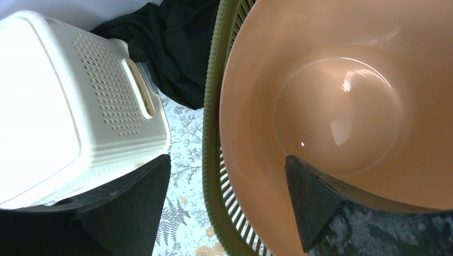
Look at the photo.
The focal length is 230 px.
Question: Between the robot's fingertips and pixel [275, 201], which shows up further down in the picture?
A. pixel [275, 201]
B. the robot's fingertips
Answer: A

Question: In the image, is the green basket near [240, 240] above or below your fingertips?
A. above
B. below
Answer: B

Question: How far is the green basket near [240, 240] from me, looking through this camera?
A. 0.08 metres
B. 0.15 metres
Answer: B

